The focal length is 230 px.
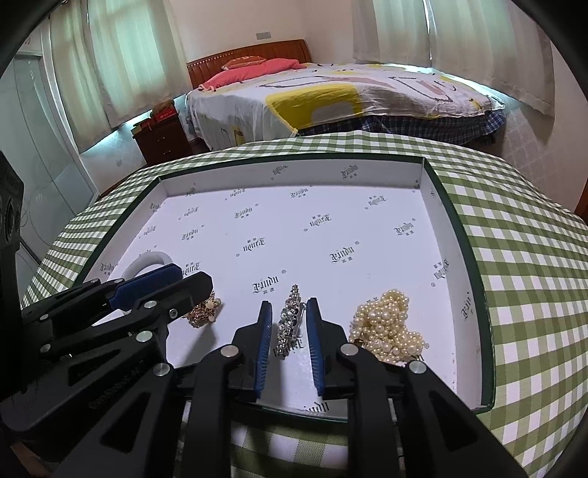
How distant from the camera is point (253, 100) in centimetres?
39.5

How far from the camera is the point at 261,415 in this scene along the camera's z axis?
0.101 m

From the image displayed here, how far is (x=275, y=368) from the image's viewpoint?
118mm

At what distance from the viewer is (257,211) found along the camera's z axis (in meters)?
0.218

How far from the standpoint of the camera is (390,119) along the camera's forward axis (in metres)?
0.469

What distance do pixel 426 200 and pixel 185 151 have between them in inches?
85.91

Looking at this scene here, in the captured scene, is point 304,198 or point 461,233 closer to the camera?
point 461,233

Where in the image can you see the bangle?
[147, 262]

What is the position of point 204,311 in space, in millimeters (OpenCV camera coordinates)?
(-57, 41, 145)

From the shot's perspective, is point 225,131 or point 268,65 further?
point 268,65

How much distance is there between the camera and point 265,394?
108 millimetres

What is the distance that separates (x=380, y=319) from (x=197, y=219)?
204 millimetres

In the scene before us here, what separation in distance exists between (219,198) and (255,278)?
13.3 cm

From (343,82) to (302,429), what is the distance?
60.6cm

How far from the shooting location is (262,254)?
17.9 centimetres

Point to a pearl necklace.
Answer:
[388,325]

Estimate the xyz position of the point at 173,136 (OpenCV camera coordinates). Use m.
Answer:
(-1.045, -1.058, 1.677)

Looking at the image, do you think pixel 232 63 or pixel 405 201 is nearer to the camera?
pixel 405 201

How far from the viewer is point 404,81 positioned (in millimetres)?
570

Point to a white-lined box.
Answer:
[474,265]
